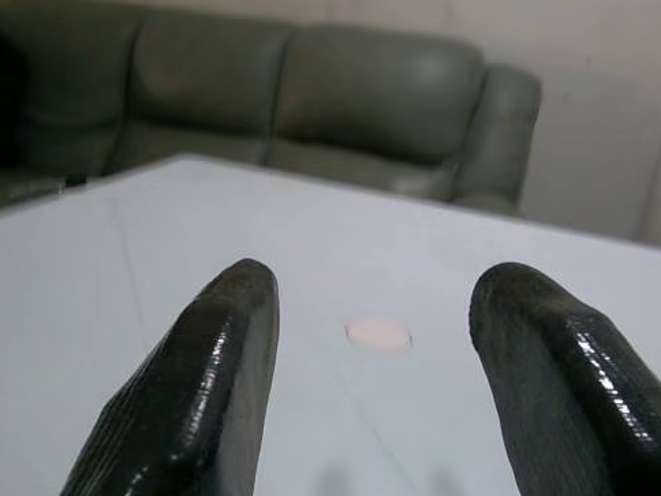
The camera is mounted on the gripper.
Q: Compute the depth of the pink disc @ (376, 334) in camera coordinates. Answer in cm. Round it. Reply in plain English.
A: From where the picture was taken, the pink disc @ (376, 334) is about 40cm away.
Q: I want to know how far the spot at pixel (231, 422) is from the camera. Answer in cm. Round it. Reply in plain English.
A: The distance between the lens and the spot at pixel (231, 422) is 6cm.
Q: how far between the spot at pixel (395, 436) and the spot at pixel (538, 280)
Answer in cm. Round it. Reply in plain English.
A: The vector from the spot at pixel (395, 436) to the spot at pixel (538, 280) has a length of 23cm.
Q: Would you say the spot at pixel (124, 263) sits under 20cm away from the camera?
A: no
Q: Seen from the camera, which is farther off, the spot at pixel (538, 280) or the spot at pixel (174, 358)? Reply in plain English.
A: For the spot at pixel (538, 280) versus the spot at pixel (174, 358), the deeper object is the spot at pixel (538, 280).
